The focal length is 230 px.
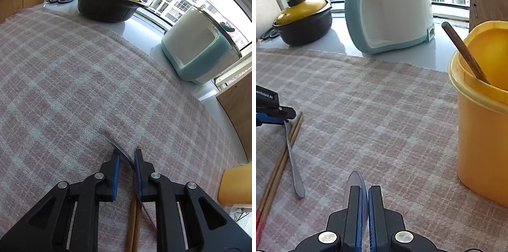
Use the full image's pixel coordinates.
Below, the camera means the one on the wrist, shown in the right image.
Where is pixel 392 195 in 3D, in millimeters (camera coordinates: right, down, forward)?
(12, 74, 238)

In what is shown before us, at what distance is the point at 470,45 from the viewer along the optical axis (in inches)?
6.65

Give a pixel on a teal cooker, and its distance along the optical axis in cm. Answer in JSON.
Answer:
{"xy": [388, 9], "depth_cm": 36.7}

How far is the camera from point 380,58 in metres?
0.42

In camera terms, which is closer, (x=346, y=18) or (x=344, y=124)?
(x=344, y=124)

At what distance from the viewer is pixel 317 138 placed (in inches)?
12.28

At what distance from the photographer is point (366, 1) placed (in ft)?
1.14

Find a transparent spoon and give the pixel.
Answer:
(355, 180)

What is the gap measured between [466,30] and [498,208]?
405mm

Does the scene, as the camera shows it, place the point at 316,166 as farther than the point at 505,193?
Yes

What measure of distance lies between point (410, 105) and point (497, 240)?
0.21 m

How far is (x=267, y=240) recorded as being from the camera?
0.715 feet

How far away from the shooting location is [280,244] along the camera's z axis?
8.38 inches

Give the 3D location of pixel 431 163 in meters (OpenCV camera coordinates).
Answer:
(0.057, 0.043, 0.256)

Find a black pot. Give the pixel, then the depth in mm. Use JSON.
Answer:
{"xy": [305, 24], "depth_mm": 498}

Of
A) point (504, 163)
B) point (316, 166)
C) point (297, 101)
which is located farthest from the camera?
point (297, 101)

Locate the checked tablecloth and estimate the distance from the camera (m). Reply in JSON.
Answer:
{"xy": [377, 109], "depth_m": 0.330}

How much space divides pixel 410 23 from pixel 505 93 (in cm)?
33.2

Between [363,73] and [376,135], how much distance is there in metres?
0.15

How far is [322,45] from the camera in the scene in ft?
1.70

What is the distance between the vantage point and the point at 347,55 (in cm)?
45.9
